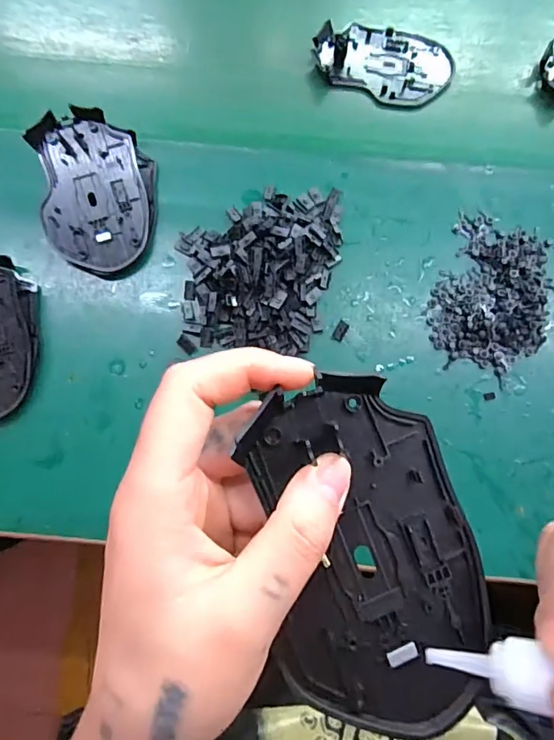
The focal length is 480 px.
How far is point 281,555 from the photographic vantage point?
14.5 cm

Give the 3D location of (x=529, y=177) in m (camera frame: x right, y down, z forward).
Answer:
(0.197, -0.151, 0.362)

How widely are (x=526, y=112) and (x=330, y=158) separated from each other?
0.17m

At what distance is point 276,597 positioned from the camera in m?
0.14

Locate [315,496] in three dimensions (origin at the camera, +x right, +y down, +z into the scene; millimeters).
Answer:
(12, 40, 154)

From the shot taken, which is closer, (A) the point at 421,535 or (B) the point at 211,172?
(A) the point at 421,535

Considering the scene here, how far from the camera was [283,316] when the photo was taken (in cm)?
33.2

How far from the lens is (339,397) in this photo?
0.17 meters

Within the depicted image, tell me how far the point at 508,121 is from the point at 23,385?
425mm

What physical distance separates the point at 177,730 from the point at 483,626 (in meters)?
0.10

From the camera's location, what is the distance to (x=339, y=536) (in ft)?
0.55

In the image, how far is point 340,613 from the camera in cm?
16.4

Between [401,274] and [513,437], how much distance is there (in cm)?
13.8

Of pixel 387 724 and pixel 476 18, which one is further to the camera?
pixel 476 18

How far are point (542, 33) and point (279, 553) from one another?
490 mm

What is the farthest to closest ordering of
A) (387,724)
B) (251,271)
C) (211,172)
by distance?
(211,172) → (251,271) → (387,724)

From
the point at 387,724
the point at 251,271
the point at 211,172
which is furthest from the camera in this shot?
the point at 211,172

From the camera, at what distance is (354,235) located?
0.35 meters

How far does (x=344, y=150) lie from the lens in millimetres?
372

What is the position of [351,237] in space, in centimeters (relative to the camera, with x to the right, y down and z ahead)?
(5.6, -9.9, 35.1)

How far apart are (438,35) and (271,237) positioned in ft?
0.82

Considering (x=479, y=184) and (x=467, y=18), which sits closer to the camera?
(x=479, y=184)

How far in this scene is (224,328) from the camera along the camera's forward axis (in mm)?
339
